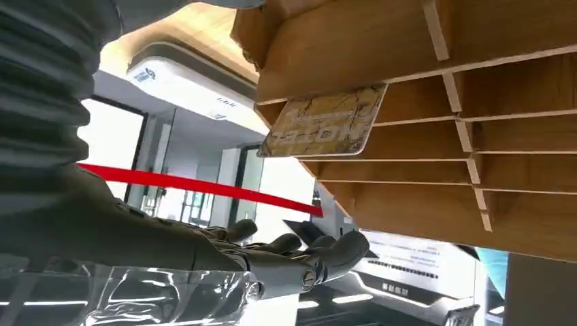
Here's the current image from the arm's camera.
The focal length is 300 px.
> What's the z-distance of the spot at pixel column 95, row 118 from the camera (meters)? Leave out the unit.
2.655
